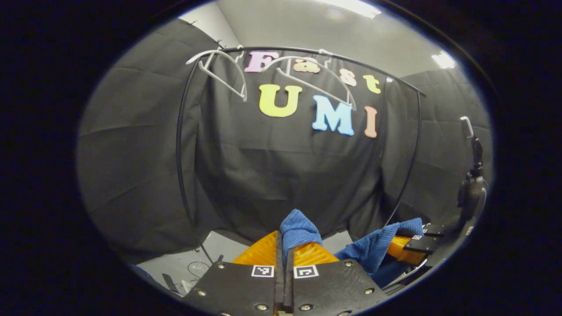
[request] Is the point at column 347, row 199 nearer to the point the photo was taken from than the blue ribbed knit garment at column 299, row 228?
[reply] no
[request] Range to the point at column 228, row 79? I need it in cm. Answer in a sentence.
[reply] The point at column 228, row 79 has a depth from the camera of 90.7 cm.
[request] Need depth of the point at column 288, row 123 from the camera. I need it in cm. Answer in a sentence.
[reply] The camera is separated from the point at column 288, row 123 by 89.4 cm.
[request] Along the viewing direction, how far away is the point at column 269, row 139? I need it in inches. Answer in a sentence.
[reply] Relative to the camera, the point at column 269, row 139 sits at a depth of 35.0 in.
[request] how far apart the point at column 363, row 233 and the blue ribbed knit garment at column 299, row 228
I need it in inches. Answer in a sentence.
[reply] The actual distance between the point at column 363, row 233 and the blue ribbed knit garment at column 299, row 228 is close to 51.3 in.
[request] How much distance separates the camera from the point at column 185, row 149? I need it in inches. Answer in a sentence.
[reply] Relative to the camera, the point at column 185, row 149 sits at a depth of 32.2 in.
